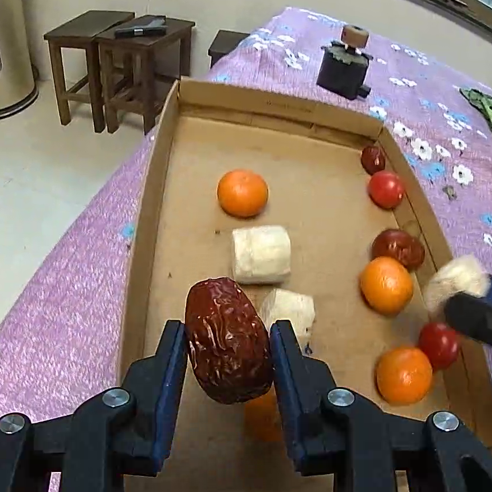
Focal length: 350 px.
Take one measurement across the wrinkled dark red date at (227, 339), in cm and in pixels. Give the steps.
Actual span: about 4.4 cm
Endpoints: (218, 277), (236, 402)
Apparent span = sqrt((236 - 218)^2 + (402 - 277)^2) = 126 px
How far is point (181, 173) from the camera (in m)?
0.257
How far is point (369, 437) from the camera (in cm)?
6.2
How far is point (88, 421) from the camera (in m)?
0.067
